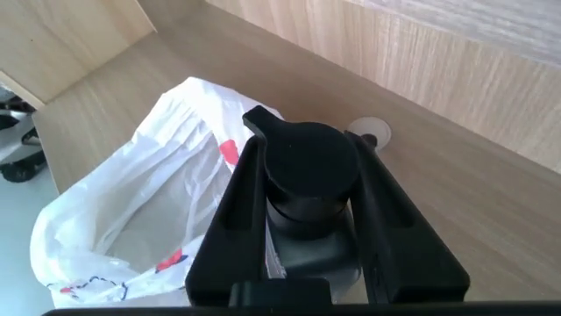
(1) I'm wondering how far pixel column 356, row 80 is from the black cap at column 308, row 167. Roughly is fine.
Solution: 37cm
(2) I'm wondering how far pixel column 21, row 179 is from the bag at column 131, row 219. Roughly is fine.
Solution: 155cm
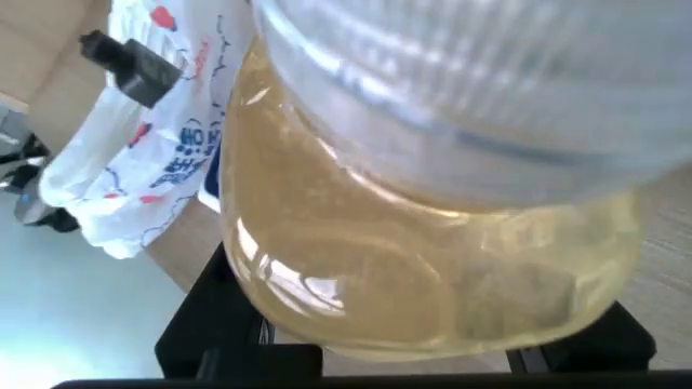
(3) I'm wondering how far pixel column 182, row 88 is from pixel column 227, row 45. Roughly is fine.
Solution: 7cm
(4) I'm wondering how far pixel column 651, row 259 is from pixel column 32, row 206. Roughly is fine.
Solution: 197cm
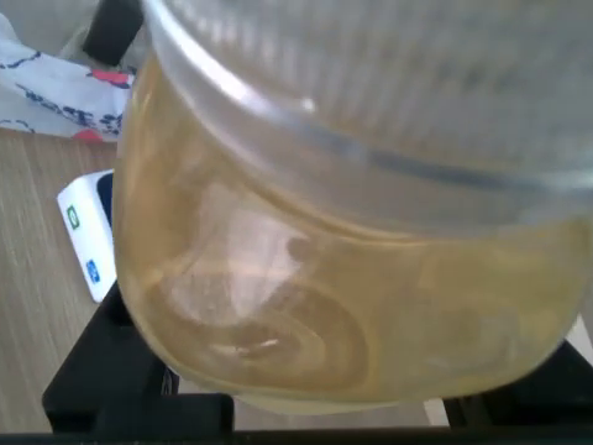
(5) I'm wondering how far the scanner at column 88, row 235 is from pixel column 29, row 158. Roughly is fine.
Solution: 9cm
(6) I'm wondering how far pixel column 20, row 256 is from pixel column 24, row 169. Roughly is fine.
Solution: 7cm
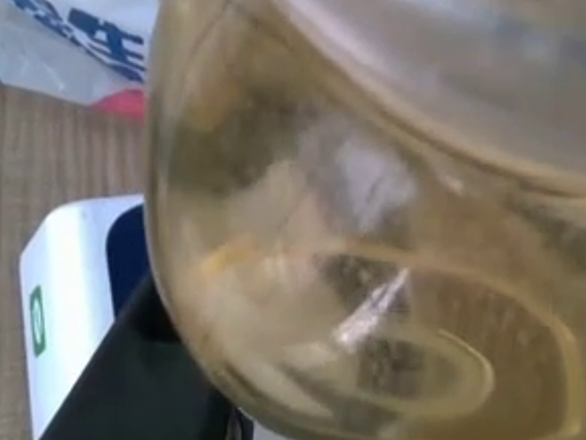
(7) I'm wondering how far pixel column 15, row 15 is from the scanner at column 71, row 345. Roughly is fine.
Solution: 10cm
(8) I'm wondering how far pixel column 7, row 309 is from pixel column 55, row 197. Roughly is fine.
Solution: 4cm
